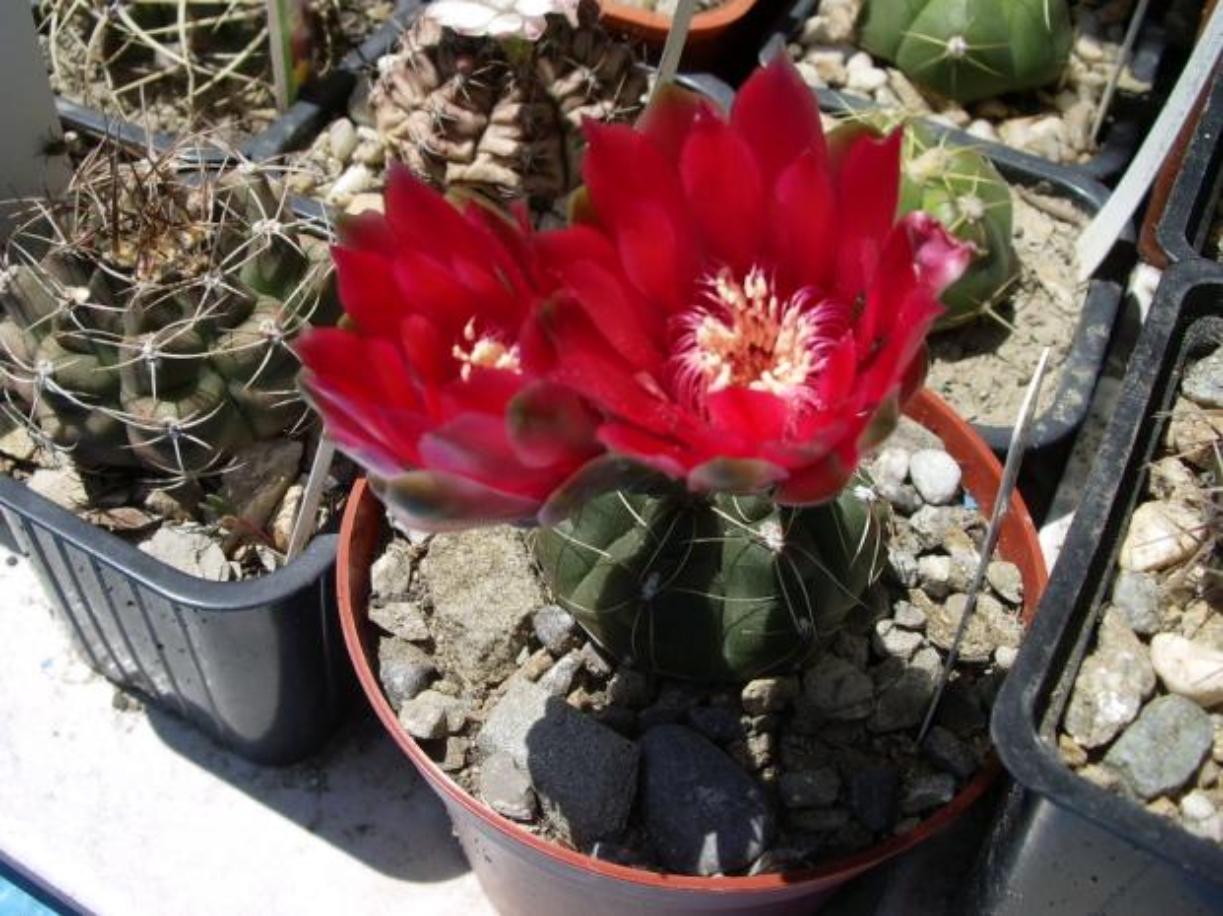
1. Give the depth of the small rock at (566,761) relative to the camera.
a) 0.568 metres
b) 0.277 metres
b
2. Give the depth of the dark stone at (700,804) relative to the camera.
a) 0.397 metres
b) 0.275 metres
b
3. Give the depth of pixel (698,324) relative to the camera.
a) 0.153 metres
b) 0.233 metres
b
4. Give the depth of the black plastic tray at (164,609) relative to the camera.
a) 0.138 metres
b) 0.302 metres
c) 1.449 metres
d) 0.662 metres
b
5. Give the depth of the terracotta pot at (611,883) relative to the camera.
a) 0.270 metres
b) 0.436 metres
a
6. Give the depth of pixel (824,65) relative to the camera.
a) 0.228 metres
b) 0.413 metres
b
